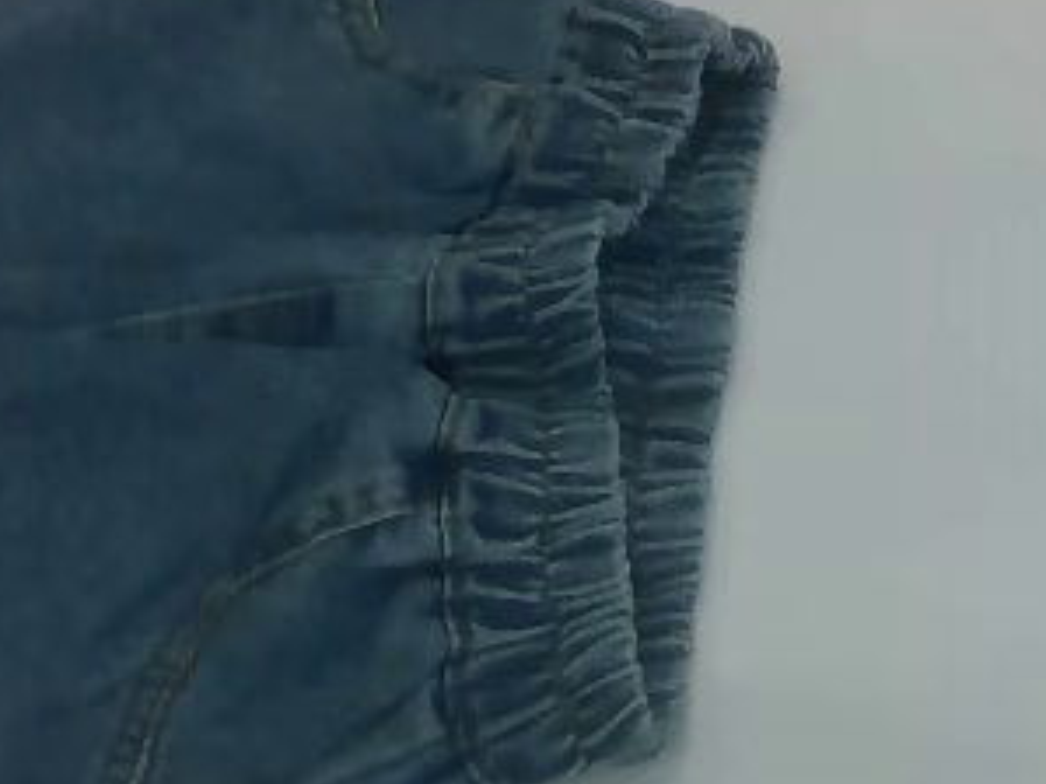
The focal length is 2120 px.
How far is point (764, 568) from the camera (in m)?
0.48
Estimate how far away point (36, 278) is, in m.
0.54
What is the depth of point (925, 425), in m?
0.50
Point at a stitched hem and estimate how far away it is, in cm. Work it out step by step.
Pixel: (582, 306)
Edge pixels: (450, 377), (716, 417)
Size in pixels = sqrt((716 - 450)^2 + (417 - 377)^2) = 269 px
Actual size ≈ 6.4 cm
Depth = focal length * actual size / size in pixels = 2120 * 6.4 / 269 = 50.4 cm
